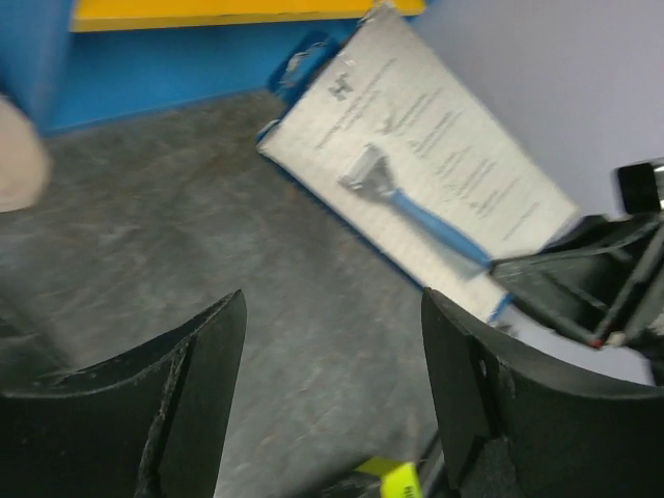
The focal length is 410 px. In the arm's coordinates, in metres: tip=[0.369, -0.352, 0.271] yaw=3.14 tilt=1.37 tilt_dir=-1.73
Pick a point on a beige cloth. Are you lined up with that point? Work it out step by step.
Beige cloth: at (24, 160)
Spot straight below the gripper: (144, 378)
Gap right in the image ≈ -0.121 m
Gap up in the image ≈ 0.143 m
Image right, in the arm's axes = (cos(yaw), sin(yaw)) = (cos(3.14), sin(3.14)) = (-1.000, 0.002)
Image up, in the arm's axes = (-sin(yaw), cos(yaw)) = (-0.002, -1.000)
Move = gap right * image right + gap up * image up = -0.121 * (-1.000, 0.002) + 0.143 * (-0.002, -1.000) = (0.121, -0.143) m
New position = tip + move = (0.369, -0.352) + (0.121, -0.143) = (0.490, -0.495) m
Length of the move = sqrt(0.121^2 + (-0.143)^2) = 0.187 m
Lined up (within 0.02 m)? 0.187 >= 0.02, so no
